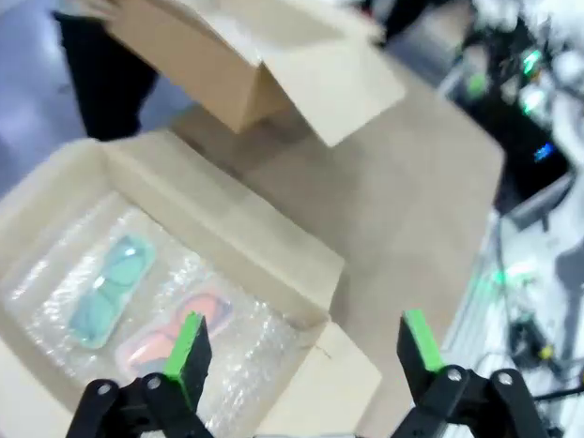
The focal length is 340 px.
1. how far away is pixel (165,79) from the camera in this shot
175.9 centimeters.
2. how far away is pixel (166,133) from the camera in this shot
43.9 centimeters.
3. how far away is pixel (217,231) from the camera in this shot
39.9 centimeters.
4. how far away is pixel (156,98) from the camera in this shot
167.8 centimeters.
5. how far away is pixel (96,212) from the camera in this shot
43.3 centimeters.
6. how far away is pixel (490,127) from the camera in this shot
189.2 centimeters.
